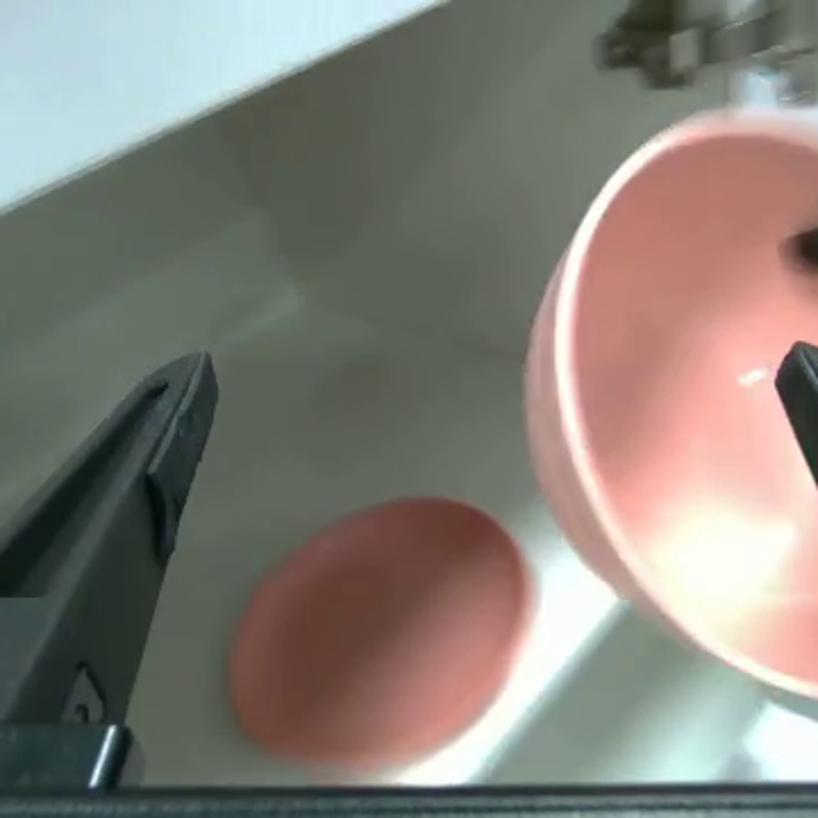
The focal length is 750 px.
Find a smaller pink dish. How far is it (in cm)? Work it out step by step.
Location: (385, 623)
Opposite edges: (262, 744), (503, 533)
Apparent span = √((503 - 262)² + (744 - 533)²) = 320 px
Real span ≈ 17.2 cm
Depth = focal length × real span / apparent span = 750 × 17.2 / 320 = 40.3 cm
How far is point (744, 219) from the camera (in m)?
0.208
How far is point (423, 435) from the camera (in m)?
0.531
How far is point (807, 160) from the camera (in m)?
0.196
